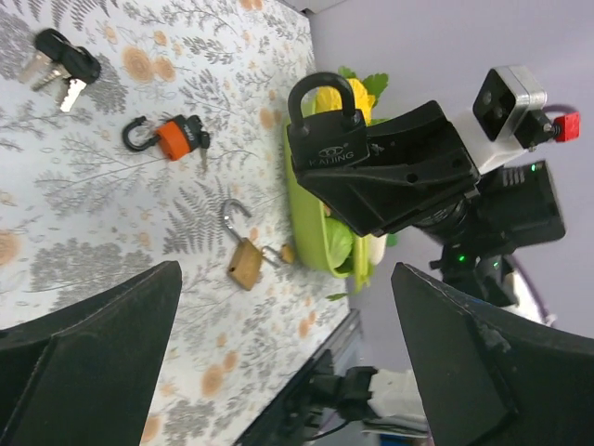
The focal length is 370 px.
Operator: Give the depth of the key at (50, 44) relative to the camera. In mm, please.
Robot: Approximately 329 millimeters.
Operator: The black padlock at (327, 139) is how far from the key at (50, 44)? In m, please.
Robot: Just about 0.282 meters.
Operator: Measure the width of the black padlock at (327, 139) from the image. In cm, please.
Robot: About 4.9 centimeters.
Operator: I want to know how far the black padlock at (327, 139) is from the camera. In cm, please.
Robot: Maybe 23.9 centimeters.
